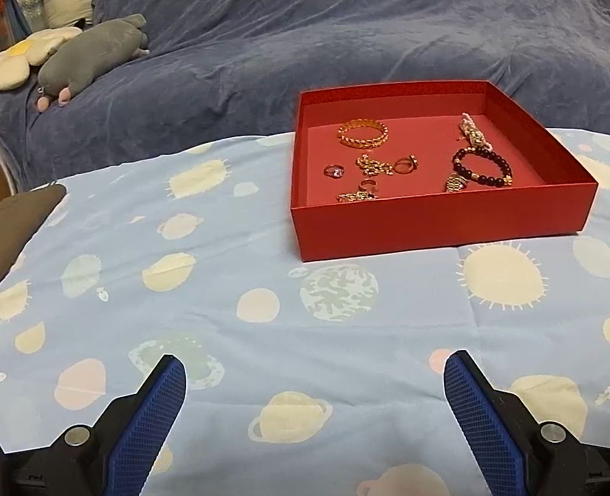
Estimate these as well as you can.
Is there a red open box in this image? Yes.
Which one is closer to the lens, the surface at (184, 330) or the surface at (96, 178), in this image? The surface at (184, 330).
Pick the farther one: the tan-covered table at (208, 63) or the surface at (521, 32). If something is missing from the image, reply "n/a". n/a
